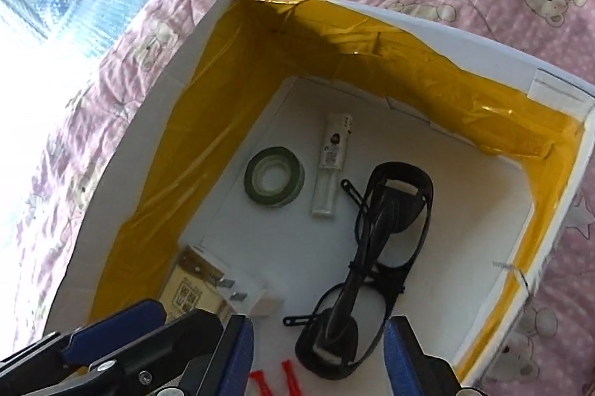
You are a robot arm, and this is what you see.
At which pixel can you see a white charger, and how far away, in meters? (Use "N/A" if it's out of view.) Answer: <252, 300>, 0.241 m
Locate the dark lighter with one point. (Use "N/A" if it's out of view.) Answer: N/A
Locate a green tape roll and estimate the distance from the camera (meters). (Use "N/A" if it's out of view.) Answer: <274, 176>, 0.291 m
